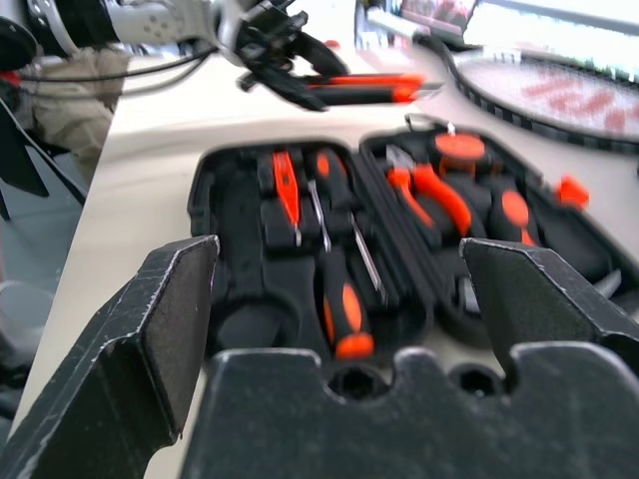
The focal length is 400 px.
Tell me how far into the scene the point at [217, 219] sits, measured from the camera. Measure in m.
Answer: 0.309
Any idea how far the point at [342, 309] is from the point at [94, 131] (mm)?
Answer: 1106
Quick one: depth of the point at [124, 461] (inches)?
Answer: 2.4
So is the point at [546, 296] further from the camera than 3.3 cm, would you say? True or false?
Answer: true
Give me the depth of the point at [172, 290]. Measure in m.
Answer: 0.070
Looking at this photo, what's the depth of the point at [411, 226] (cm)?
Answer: 28.6
